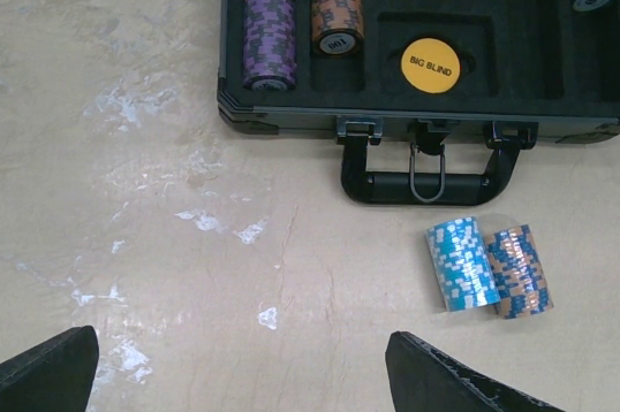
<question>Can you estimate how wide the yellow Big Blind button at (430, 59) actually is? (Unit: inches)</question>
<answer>The width of the yellow Big Blind button at (430, 59) is 1.9 in.</answer>
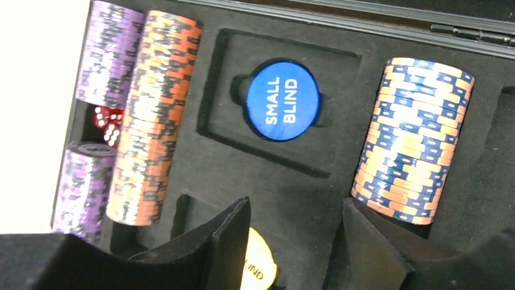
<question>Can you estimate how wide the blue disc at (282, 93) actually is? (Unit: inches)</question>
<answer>The width of the blue disc at (282, 93) is 1.9 in.</answer>
